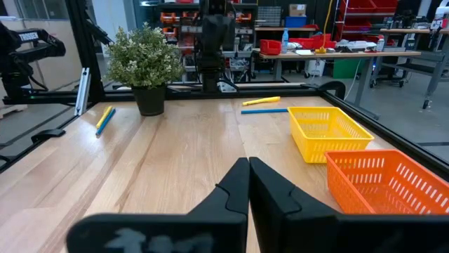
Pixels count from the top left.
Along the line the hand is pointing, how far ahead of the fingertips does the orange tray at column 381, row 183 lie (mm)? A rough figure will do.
189
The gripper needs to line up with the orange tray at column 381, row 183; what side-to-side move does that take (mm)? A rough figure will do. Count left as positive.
-222
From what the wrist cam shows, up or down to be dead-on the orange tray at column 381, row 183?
down
